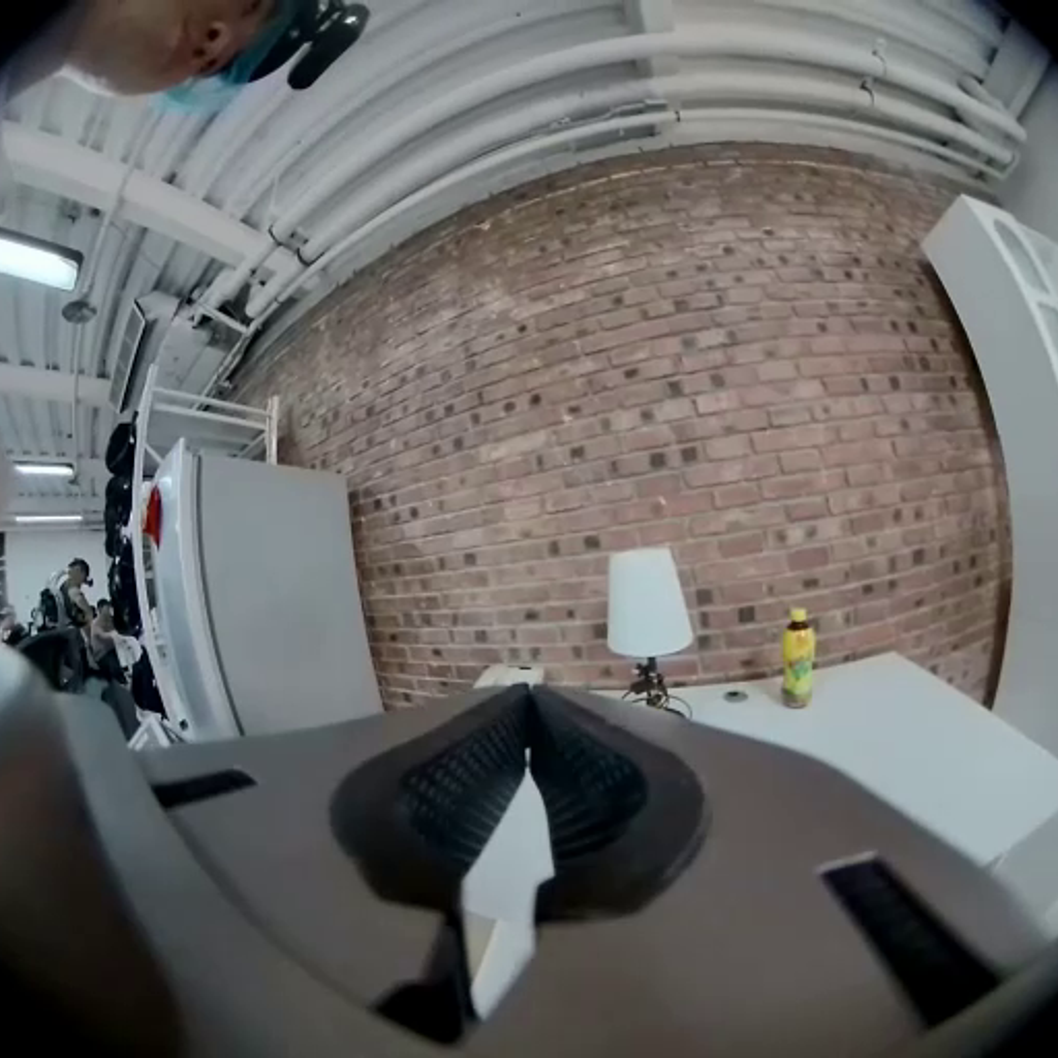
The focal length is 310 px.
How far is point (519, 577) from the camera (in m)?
0.86
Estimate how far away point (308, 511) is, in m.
0.83
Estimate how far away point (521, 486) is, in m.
0.85
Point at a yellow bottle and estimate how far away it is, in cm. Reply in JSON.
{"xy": [800, 637], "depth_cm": 48.7}
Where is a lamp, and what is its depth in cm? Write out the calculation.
Position in the image: (647, 612)
Opposite edges: (608, 629), (691, 629)
Size in the image = 691 - 608 = 83 px
True size ≈ 14.6 cm
Depth = focal length × true size / size in the image = 310 × 14.6 / 83 = 54.5 cm
